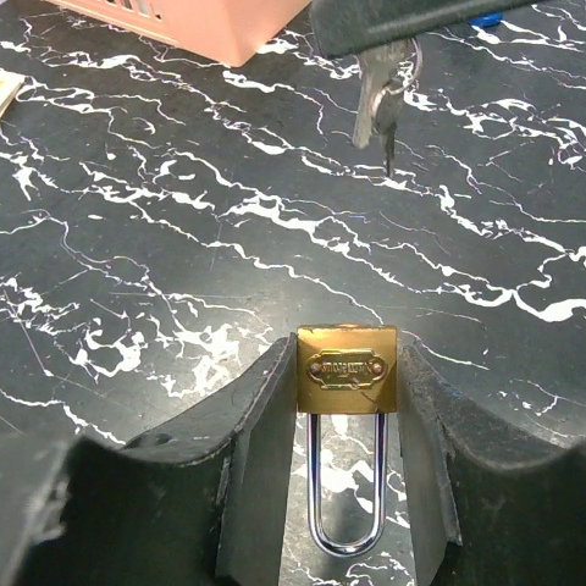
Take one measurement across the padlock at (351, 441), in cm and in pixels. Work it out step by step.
Physical size: about 2.6 cm
Edges: (307, 440), (387, 442)
Size in the image = sqrt((387 - 307)^2 + (442 - 440)^2) = 80 px
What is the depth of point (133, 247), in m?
0.319
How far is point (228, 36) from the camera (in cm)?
38.9
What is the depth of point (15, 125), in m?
0.385
